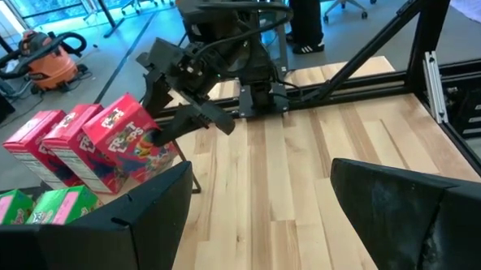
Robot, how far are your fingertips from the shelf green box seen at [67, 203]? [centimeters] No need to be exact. It measures 22 centimeters.
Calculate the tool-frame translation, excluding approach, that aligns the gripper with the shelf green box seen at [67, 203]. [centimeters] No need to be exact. It's 17 centimeters left and 9 centimeters down.
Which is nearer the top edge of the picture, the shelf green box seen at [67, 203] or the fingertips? The fingertips are closer to the top edge than the shelf green box seen at [67, 203].
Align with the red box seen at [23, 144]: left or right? Pretty sure it's left.
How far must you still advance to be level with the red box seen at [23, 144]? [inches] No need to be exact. 8 inches forward.
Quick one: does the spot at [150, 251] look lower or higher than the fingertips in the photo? The spot at [150, 251] is lower in the photo.
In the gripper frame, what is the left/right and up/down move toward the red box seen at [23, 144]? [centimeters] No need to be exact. It's 28 centimeters left and 8 centimeters down.
